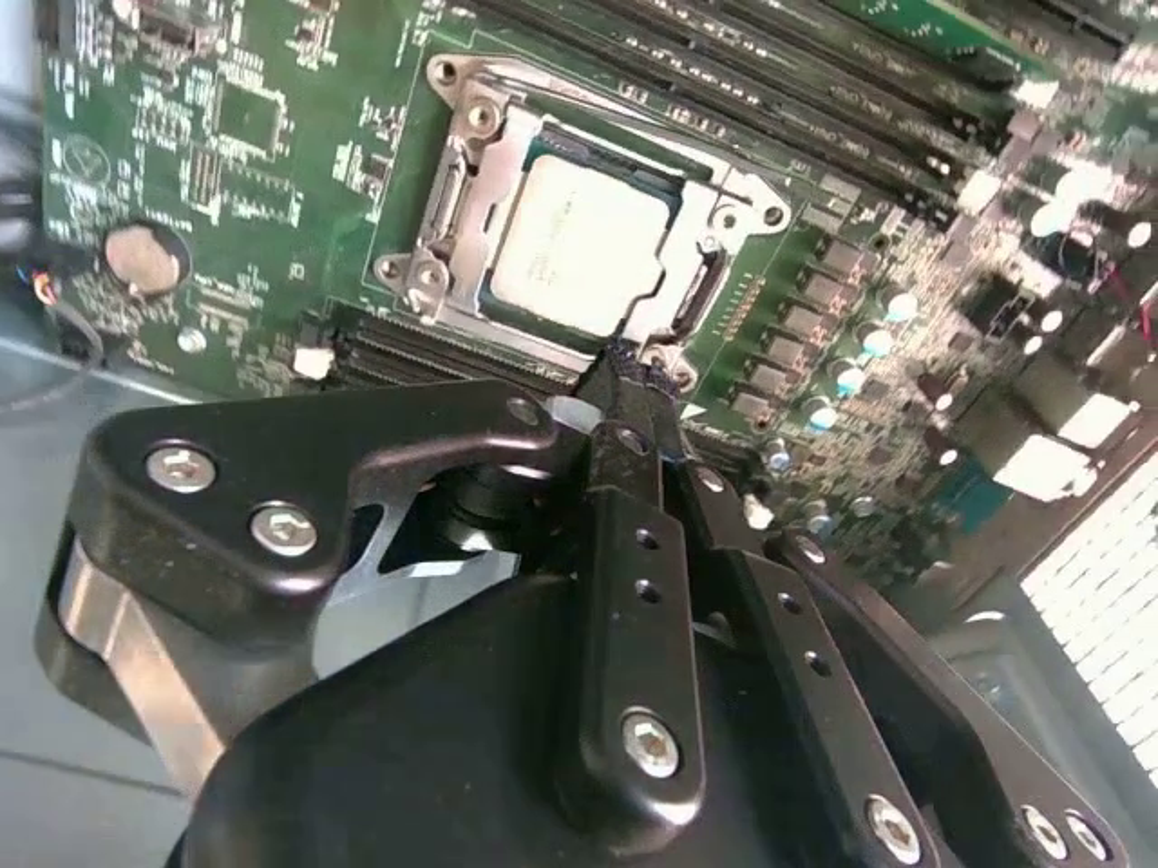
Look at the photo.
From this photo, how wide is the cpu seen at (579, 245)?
4.2 centimetres
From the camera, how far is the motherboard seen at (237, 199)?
19.8 centimetres
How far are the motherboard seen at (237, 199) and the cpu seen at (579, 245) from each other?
9.6 centimetres
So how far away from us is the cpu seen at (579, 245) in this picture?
19.4 centimetres
